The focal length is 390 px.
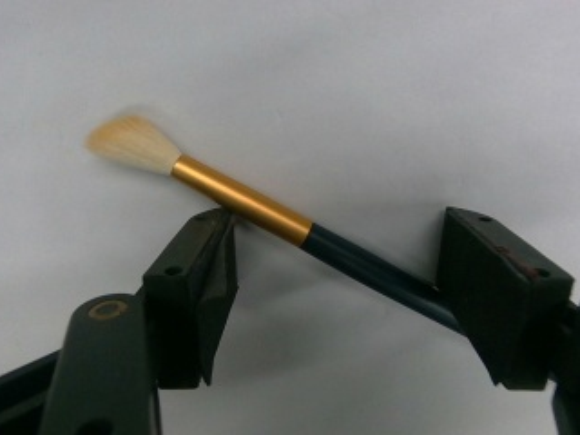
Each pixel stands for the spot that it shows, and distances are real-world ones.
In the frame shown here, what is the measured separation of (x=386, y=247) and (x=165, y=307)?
0.200 feet

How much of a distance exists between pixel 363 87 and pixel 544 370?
7.0cm

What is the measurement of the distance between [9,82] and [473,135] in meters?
0.12

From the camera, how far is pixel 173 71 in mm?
95

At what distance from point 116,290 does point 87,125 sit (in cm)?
4.4

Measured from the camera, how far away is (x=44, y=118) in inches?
3.87

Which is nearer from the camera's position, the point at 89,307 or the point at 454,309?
the point at 89,307

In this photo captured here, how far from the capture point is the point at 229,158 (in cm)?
10.0

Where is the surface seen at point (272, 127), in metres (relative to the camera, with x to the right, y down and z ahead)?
(-0.004, -0.022, 0.098)

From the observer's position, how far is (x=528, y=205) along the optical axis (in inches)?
3.98

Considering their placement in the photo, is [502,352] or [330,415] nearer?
[502,352]

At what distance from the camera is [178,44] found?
9.4 cm

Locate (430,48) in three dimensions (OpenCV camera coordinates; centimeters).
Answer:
(3.4, -4.1, 9.3)

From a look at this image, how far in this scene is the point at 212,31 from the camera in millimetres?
93

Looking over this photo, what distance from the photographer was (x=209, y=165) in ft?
0.33

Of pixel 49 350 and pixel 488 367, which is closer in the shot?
pixel 488 367

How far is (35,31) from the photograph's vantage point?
94mm

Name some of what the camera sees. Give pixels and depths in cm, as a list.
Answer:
- brush (280, 218): 9.9 cm
